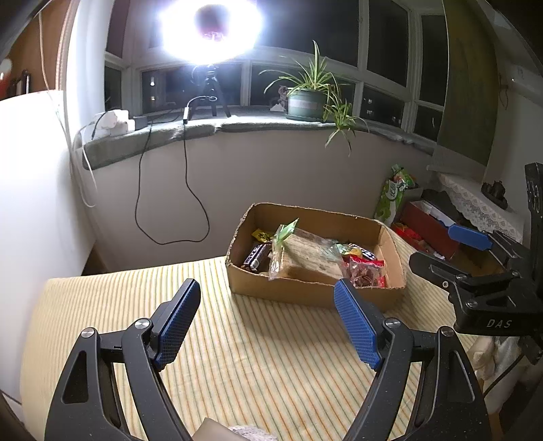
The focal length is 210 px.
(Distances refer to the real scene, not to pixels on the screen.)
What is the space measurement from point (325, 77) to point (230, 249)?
2.096 ft

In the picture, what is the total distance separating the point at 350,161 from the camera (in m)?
0.711

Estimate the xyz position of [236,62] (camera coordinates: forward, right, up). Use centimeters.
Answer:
(97.4, -19.3, 98.5)

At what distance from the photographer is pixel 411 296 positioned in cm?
28.4

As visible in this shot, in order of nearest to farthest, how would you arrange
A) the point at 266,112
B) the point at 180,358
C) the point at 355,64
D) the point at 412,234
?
the point at 180,358, the point at 412,234, the point at 266,112, the point at 355,64

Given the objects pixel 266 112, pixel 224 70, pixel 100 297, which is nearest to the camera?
pixel 100 297

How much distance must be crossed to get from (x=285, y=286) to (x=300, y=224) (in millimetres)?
167

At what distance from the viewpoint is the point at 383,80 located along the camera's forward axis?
4.055ft

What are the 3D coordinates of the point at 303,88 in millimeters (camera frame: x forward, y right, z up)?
(561, 113, 437)

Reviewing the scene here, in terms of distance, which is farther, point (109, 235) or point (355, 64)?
point (355, 64)

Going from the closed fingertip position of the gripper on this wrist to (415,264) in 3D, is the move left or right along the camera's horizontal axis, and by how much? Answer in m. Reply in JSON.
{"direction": "right", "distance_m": 0.112}

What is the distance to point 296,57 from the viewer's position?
3.354ft

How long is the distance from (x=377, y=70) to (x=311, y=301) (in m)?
1.857

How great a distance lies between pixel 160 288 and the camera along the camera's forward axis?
0.941ft

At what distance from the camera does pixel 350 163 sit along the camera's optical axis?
2.346ft

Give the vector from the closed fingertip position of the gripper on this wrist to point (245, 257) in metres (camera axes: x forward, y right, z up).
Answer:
(0.217, -0.037, -0.021)

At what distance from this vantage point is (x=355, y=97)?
129.9 centimetres

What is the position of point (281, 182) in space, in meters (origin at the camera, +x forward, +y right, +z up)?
(0.672, 0.043, 0.137)

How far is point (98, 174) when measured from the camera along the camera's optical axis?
1.460 feet

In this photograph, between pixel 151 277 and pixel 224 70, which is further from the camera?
pixel 224 70

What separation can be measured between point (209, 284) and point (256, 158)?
1.364 feet

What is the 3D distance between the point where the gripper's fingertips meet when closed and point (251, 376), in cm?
15.7

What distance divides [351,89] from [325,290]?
1.622 metres

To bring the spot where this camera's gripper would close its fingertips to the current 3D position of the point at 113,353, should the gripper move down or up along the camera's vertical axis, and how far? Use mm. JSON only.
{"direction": "down", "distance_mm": 18}

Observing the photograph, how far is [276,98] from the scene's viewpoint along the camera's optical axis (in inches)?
45.35

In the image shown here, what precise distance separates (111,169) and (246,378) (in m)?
0.599

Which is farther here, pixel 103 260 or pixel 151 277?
pixel 103 260
